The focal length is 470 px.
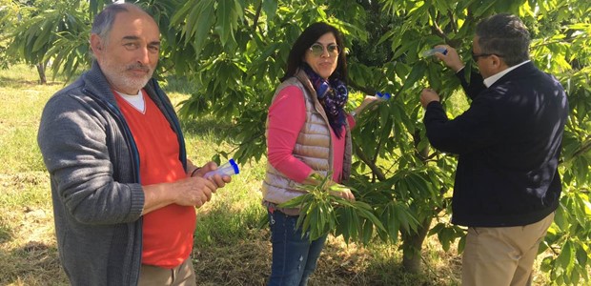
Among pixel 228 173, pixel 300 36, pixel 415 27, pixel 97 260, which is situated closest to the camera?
pixel 97 260

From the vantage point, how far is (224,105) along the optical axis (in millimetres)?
3018

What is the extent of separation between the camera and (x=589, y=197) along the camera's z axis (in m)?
2.59

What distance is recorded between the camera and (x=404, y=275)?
134 inches

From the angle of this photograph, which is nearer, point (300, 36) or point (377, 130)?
point (300, 36)

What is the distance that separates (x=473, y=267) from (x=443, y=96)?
2.91 feet

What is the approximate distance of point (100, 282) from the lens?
57.9 inches

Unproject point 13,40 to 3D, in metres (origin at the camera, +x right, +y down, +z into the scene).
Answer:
(-1.29, -0.47, 2.16)

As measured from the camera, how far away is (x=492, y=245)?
6.59ft

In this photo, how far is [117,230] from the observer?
4.79 feet

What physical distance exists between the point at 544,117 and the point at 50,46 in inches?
83.1

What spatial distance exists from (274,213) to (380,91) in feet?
3.44

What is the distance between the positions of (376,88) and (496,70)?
932mm

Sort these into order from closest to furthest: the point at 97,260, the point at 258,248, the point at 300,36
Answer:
the point at 97,260 → the point at 300,36 → the point at 258,248

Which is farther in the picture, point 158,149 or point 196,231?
point 196,231

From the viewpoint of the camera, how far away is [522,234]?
6.59 feet

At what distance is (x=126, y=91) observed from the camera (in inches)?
62.1

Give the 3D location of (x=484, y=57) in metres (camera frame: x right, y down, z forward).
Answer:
(0.77, -0.35, 1.91)

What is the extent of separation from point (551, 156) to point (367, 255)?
6.59 ft

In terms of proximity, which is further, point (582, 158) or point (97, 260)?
point (582, 158)

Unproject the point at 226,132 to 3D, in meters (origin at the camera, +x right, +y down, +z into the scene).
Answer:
(-0.46, -0.07, 3.15)

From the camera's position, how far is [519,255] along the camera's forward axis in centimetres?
208

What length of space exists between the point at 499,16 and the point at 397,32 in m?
0.80
